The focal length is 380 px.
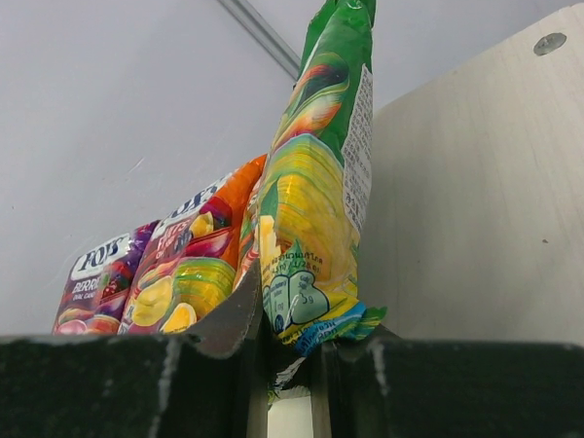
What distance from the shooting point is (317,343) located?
76mm

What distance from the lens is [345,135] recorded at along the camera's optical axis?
0.112m

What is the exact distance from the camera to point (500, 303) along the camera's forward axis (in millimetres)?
123

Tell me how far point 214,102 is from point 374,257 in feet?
1.994

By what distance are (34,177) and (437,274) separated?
2.220 ft

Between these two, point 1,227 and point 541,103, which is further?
point 1,227

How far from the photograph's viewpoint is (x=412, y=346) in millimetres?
33

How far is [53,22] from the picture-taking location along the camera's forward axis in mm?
564

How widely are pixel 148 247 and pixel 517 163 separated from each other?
0.796 ft

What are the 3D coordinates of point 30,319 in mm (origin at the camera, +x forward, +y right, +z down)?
(687, -476, 183)

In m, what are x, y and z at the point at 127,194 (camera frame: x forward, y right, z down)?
(0.690, -0.298, -0.045)

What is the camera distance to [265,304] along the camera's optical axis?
0.093 m

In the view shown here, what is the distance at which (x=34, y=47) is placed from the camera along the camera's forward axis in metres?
0.565

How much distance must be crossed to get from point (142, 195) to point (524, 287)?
0.682 metres

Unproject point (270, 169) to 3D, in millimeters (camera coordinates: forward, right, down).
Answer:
(109, -6, -14)

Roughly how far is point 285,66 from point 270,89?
0.051m

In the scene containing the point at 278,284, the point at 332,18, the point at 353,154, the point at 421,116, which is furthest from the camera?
the point at 421,116

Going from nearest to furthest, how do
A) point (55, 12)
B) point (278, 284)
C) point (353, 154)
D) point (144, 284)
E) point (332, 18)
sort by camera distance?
point (278, 284) → point (353, 154) → point (332, 18) → point (144, 284) → point (55, 12)

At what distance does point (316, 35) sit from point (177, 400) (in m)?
0.139

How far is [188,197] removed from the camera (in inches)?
29.21

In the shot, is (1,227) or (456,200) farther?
(1,227)

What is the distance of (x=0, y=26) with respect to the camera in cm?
54.2

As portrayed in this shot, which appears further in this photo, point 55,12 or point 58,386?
point 55,12
